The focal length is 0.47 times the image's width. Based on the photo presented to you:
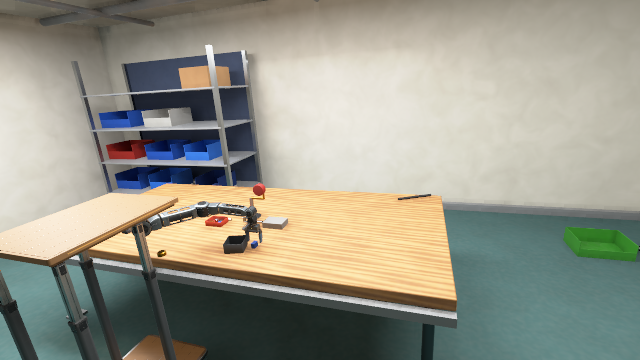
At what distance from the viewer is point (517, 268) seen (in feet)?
10.63

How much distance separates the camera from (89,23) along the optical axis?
5.50 m

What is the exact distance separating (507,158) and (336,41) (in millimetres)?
3007

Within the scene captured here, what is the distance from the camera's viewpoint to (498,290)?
9.615ft

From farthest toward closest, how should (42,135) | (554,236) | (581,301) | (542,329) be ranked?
(42,135)
(554,236)
(581,301)
(542,329)

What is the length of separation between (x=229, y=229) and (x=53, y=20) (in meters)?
4.95

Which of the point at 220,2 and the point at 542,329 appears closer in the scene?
the point at 542,329

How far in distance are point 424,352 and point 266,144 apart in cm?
431.5

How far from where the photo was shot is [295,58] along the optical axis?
490.7 cm

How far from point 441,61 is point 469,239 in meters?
2.43

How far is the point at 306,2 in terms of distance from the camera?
15.126 feet

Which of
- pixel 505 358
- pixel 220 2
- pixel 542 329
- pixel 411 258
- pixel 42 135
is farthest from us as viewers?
pixel 42 135

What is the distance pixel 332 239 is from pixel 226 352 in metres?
1.23

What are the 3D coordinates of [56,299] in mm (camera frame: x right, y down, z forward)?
(-2734, 1240, 3220)

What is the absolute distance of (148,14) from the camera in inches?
202.89

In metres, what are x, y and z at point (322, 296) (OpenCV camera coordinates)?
(0.015, 0.690, 1.837)

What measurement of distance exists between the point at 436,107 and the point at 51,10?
229.73 inches

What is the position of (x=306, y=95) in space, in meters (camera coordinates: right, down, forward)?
(-0.219, -1.370, 5.031)

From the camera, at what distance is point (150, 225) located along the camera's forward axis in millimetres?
2036

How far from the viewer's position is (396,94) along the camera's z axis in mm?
4612

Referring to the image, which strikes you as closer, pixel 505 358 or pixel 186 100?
pixel 505 358

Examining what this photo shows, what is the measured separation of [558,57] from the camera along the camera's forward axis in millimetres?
3903
